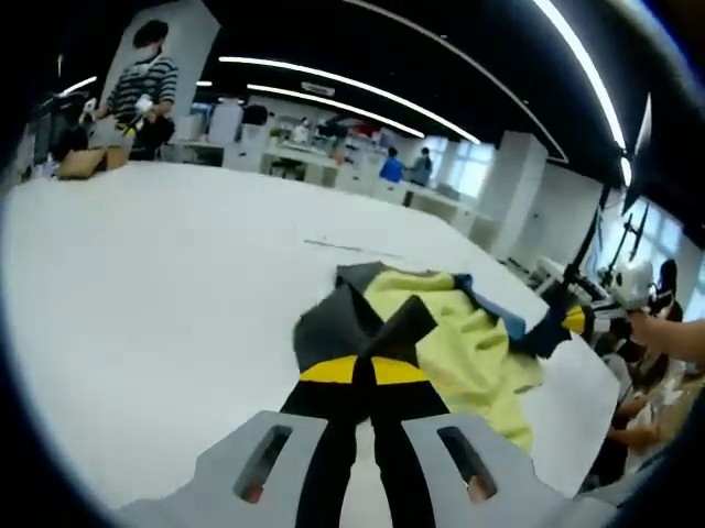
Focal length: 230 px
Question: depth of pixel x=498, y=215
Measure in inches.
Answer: Around 144.4 in.

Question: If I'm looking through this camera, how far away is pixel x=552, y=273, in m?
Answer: Roughly 1.594 m.

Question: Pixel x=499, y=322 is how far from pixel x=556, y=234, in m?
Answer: Somewhere around 4.417 m.

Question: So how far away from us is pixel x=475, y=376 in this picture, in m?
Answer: I'd estimate 0.227 m.

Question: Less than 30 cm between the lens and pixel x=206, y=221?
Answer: No

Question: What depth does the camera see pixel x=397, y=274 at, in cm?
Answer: The depth is 39.7 cm.

